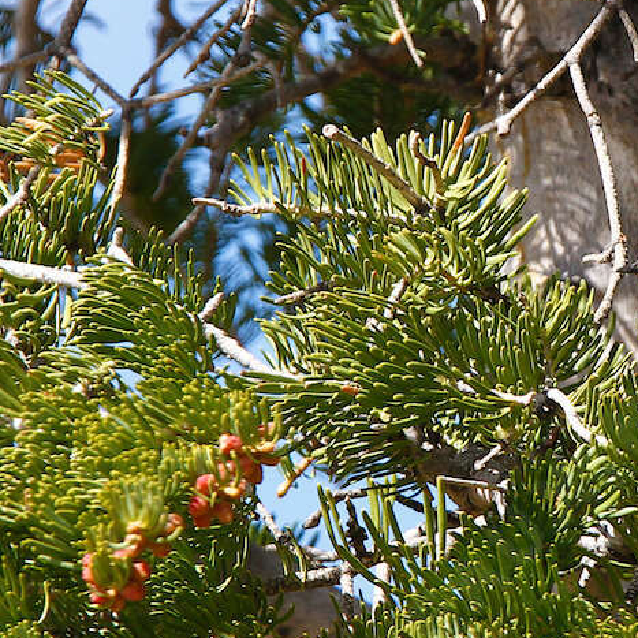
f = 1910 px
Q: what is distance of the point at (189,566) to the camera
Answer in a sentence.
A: In this image, the depth of the point at (189,566) is roughly 0.646 m.
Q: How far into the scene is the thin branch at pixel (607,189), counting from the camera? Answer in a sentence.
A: The thin branch at pixel (607,189) lies at roughly 0.724 m from the camera.
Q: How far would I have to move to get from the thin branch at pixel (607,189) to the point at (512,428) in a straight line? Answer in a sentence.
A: The segment joining the thin branch at pixel (607,189) and the point at (512,428) has a length of 0.114 m.
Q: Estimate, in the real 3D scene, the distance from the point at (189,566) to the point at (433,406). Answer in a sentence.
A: The estimated distance from the point at (433,406) to the point at (189,566) is 0.101 m.
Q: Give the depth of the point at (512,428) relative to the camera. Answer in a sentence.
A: Seen from the camera, the point at (512,428) lies at a depth of 0.671 m.
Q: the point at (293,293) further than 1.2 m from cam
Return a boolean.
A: False
